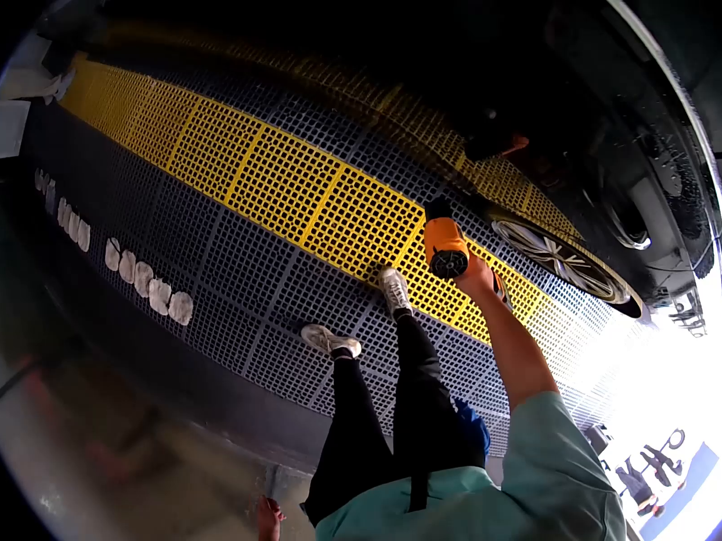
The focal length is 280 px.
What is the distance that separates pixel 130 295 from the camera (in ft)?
4.09

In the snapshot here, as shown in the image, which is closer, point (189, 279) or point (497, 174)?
point (497, 174)

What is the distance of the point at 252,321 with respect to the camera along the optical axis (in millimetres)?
1272

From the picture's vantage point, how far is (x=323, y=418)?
1409 mm

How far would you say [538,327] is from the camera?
54.71 inches

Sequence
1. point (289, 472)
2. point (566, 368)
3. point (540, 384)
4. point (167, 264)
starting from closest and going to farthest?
point (540, 384) → point (289, 472) → point (167, 264) → point (566, 368)

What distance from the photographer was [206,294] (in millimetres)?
1236

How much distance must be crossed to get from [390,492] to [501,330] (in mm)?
378

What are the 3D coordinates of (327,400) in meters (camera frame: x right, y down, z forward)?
(-0.197, 0.725, 1.416)

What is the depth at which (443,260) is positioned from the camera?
21.36 inches

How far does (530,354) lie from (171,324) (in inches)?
64.48

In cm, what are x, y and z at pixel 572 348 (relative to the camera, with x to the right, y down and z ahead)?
(150.1, 57.3, 149.1)

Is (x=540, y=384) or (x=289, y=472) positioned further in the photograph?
(x=289, y=472)

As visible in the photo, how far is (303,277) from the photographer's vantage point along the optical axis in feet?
4.01

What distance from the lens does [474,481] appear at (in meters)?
0.37

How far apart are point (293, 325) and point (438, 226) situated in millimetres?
934

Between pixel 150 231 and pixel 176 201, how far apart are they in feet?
0.79

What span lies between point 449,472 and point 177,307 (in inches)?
55.77

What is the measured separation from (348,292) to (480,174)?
2.558ft

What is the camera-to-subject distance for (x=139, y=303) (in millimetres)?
1238

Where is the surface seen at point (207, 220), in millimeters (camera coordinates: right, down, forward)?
(-732, -231, 1156)

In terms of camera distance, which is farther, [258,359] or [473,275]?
[258,359]

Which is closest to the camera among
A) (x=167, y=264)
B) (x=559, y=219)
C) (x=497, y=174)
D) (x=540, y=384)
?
(x=540, y=384)
